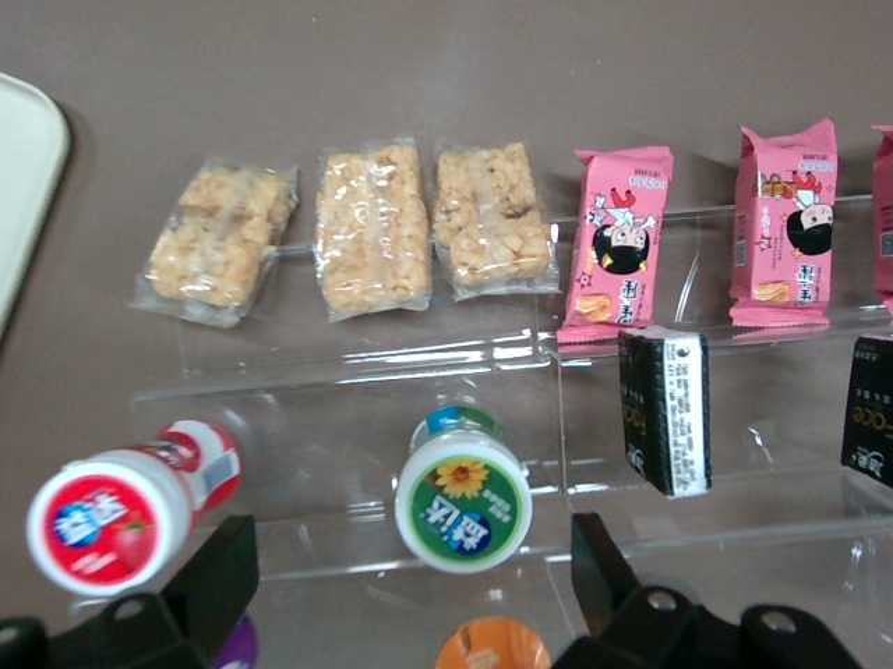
Camera-to-black packet located at (664, 370) range? Tell me briefly. The depth is 24.1 centimeters.
From the camera's perspective on the wrist, up or down to point at the black packet located at (664, 370)? Answer in a sentence. Go up to aim at the black packet located at (664, 370).
right shift needed to reach the black packet located at (664, 370)? Return a boolean. True
